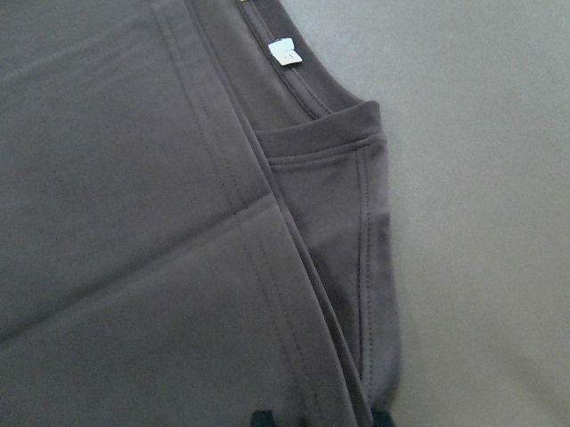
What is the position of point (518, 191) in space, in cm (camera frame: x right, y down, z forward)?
(10.4, -0.9, 18.4)

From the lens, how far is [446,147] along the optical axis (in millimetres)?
196

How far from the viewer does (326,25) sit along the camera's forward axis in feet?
0.77

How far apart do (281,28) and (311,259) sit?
139mm

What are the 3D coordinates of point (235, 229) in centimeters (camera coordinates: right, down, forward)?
(-2.4, 0.8, 19.2)

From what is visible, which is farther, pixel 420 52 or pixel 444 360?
pixel 420 52

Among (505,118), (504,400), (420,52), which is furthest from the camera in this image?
(420,52)

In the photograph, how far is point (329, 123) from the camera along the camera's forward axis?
206mm

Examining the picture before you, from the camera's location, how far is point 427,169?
19.3 cm

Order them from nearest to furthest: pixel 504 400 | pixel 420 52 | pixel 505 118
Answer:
pixel 504 400 < pixel 505 118 < pixel 420 52

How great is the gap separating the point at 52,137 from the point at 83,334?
11.3 cm

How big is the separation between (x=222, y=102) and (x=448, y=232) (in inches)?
5.19

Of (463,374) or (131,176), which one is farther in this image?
(131,176)

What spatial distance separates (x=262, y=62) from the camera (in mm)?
229

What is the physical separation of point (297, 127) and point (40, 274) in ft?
0.47

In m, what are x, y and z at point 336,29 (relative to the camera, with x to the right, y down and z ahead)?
(0.028, -0.103, 0.233)

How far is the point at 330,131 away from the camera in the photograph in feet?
0.67

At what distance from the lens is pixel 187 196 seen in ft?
0.66

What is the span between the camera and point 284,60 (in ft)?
0.74

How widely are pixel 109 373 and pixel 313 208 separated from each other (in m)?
0.11

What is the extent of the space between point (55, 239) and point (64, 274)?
20 mm

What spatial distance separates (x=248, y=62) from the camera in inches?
9.06

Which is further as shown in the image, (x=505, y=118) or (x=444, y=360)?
(x=505, y=118)
